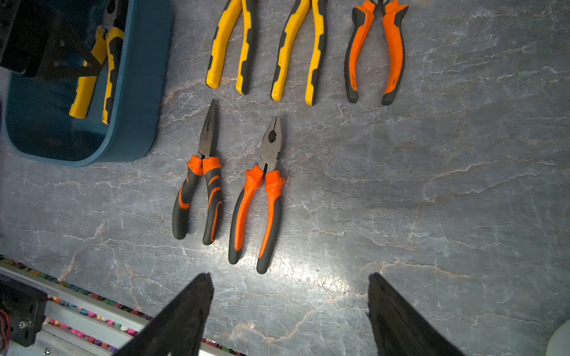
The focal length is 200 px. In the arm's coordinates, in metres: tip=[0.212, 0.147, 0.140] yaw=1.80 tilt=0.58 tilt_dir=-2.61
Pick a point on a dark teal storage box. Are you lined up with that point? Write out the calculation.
Dark teal storage box: at (50, 137)
Going straight down, the gripper lands at: (309, 232)
Error right in the picture ≈ -0.329 m
Error up in the picture ≈ 0.103 m
Picture right, in the arm's axes = (cos(yaw), sin(yaw)) = (cos(1.80), sin(1.80)) = (-0.227, 0.974)
Picture up, in the arm's axes = (-sin(yaw), cos(yaw)) = (-0.974, -0.227)
Move = error right × picture right + error up × picture up = -0.329 × (-0.227, 0.974) + 0.103 × (-0.974, -0.227) = (-0.026, -0.344) m
Target = tip + move = (0.212, 0.147) + (-0.026, -0.344) = (0.186, -0.197) m
Distance to move = √((-0.026)² + (-0.344)²) = 0.345 m
Lined up (within 0.02 m)? 0.345 ≥ 0.02, so no
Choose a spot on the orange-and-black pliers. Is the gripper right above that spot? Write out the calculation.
Orange-and-black pliers: at (363, 12)
Going straight down, the gripper lands at: (309, 232)
Error right in the picture ≈ 0.057 m
Error up in the picture ≈ 0.210 m
Picture right, in the arm's axes = (cos(yaw), sin(yaw)) = (cos(1.80), sin(1.80)) = (-0.227, 0.974)
Picture up, in the arm's axes = (-sin(yaw), cos(yaw)) = (-0.974, -0.227)
Move = error right × picture right + error up × picture up = 0.057 × (-0.227, 0.974) + 0.210 × (-0.974, -0.227) = (-0.217, 0.008) m
Target = tip + move = (0.212, 0.147) + (-0.217, 0.008) = (-0.005, 0.155) m
Distance to move = √((-0.217)² + 0.008²) = 0.217 m
Lined up (within 0.02 m)? 0.217 ≥ 0.02, so no
